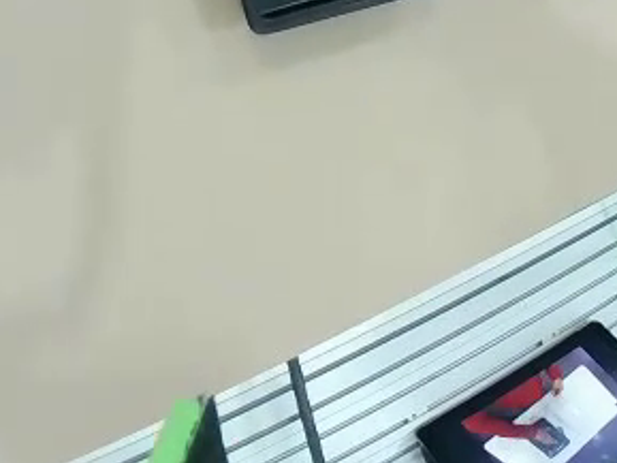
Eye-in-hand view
Question: Looking at this photo, is the point at (611, 180) or the point at (242, 254) farther from where the picture was taken?
Answer: point at (611, 180)

Question: Looking at this photo, is the point at (545, 69) or the point at (73, 263) farther from where the picture was taken?
Answer: point at (545, 69)

Question: please estimate depth for the point at (321, 118)
Answer in mm. Leave out the unit.
Answer: 507

Question: So how far away from us is the point at (252, 231) in this picture in mm? Leave out the unit.
Answer: 501

Question: Does the point at (56, 316) sit beyond the 1000 mm mark from the camera?
Answer: nope

Question: Distance from the point at (321, 118) to the point at (252, 231) in mm? Leave out the unit.
Answer: 87

